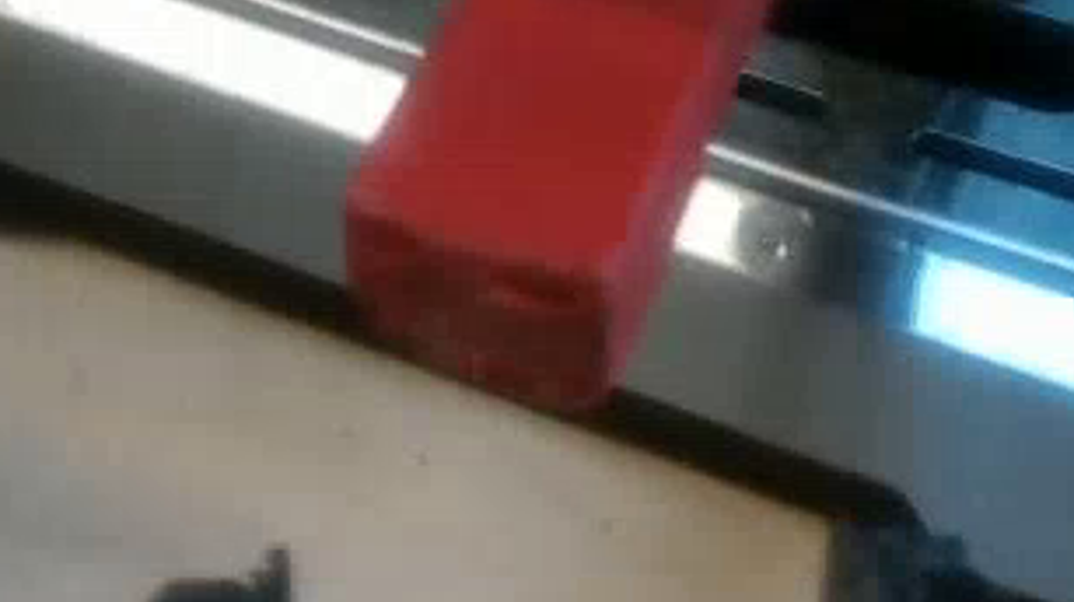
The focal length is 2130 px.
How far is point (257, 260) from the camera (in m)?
0.36
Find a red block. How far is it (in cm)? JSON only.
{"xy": [526, 180], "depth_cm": 16.2}
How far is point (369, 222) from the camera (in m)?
0.16
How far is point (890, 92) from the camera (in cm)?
29.9
